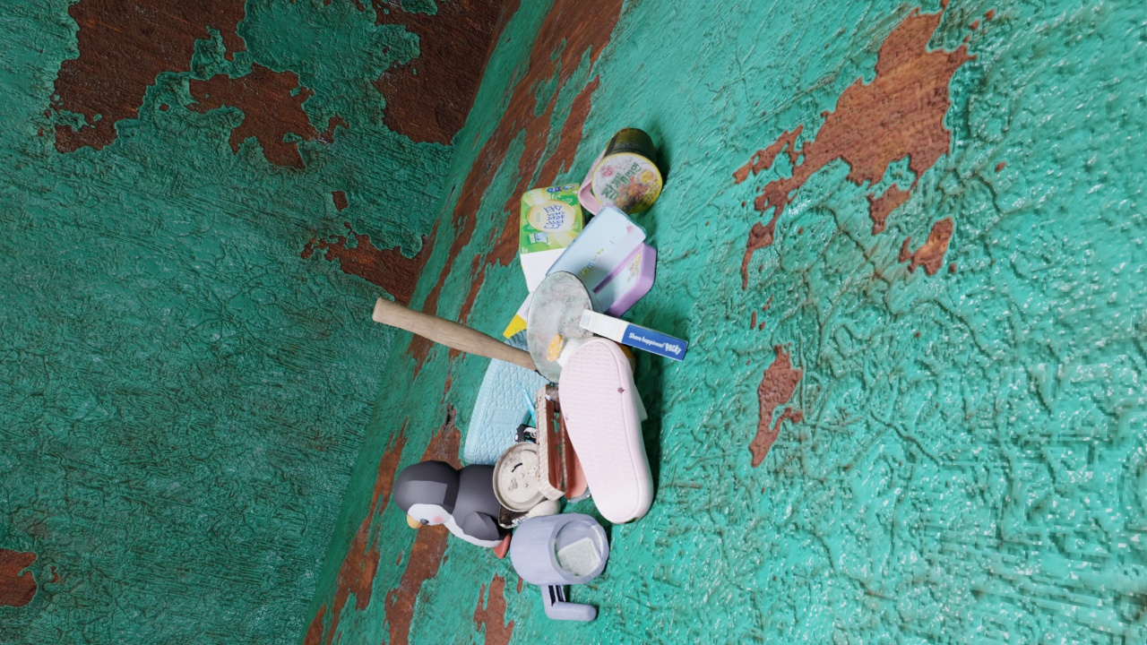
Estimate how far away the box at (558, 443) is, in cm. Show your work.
Edge pixels: (538, 389), (574, 500)
Actual span ~ 15.6 cm
Apparent span = sqrt((574 - 538)**2 + (500 - 389)**2) = 117 px
Focal length ~ 820 px
Distance from the camera = focal length * actual span / apparent span = 820 * 15.6 / 117 = 109.3 cm
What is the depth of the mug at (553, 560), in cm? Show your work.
Edge pixels: (559, 514), (559, 620)
Actual span ~ 12.4 cm
Apparent span = 620 - 514 = 106 px
Distance from the camera = focal length * actual span / apparent span = 820 * 12.4 / 106 = 95.9 cm
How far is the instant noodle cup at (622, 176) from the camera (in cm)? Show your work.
Edge pixels: (629, 127), (629, 214)
Actual span ~ 12.5 cm
Apparent span = 214 - 127 = 87 px
Distance from the camera = focal length * actual span / apparent span = 820 * 12.5 / 87 = 117.8 cm
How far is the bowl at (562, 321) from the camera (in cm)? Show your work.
Edge pixels: (557, 271), (557, 382)
Actual span ~ 15.6 cm
Apparent span = 382 - 271 = 111 px
Distance from the camera = focal length * actual span / apparent span = 820 * 15.6 / 111 = 115.2 cm
